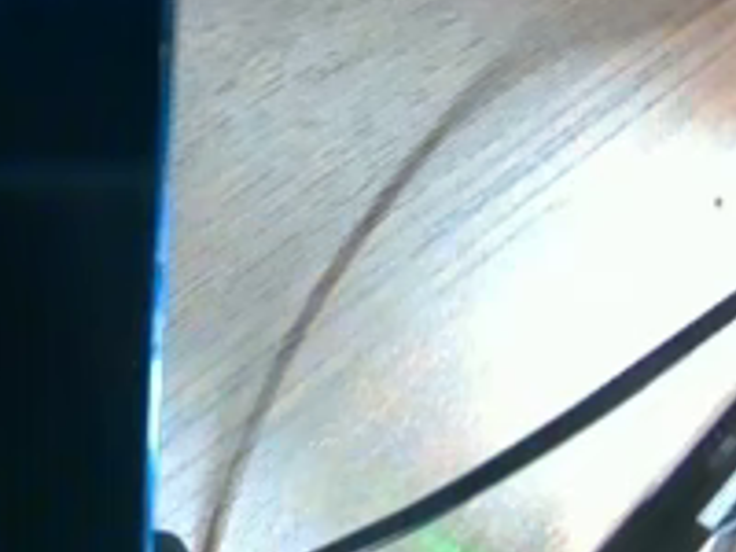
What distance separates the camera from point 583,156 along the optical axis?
0.284 meters

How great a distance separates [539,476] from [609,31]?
0.619 feet

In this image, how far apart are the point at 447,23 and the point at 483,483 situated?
17.4 cm

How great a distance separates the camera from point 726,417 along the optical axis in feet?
2.118

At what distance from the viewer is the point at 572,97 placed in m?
0.259

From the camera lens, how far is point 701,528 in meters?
0.605

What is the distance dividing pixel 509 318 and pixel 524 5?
99 mm

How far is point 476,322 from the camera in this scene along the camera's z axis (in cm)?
28.3

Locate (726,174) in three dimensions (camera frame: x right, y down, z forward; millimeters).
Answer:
(106, -32, 395)

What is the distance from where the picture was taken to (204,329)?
7.36 inches

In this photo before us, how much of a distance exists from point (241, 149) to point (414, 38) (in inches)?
1.57

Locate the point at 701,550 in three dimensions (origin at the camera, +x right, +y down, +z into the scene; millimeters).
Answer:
(145, 123, 599)

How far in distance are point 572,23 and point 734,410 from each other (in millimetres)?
447

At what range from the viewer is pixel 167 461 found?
199 millimetres

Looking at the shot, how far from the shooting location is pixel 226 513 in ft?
0.752

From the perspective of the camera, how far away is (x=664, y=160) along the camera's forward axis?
0.335 metres

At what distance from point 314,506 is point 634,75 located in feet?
0.391

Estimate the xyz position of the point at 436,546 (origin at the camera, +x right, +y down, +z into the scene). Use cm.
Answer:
(1.7, 7.6, 35.6)
